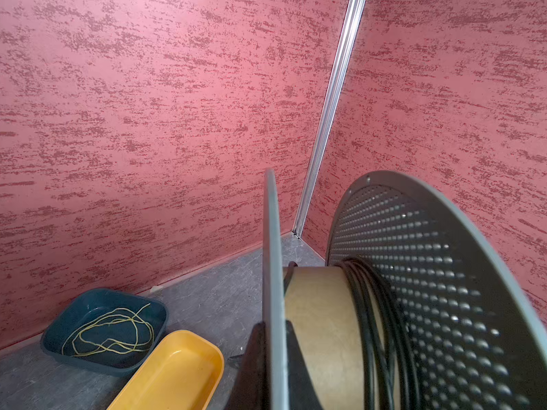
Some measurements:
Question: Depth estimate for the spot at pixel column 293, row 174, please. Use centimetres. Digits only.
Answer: 91.3

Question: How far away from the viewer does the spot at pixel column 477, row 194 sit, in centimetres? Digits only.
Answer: 58.1

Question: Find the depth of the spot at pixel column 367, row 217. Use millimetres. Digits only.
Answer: 145

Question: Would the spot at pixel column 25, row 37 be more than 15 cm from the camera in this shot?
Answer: yep

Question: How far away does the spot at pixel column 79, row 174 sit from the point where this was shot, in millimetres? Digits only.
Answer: 466

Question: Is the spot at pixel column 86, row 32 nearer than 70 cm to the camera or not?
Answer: yep

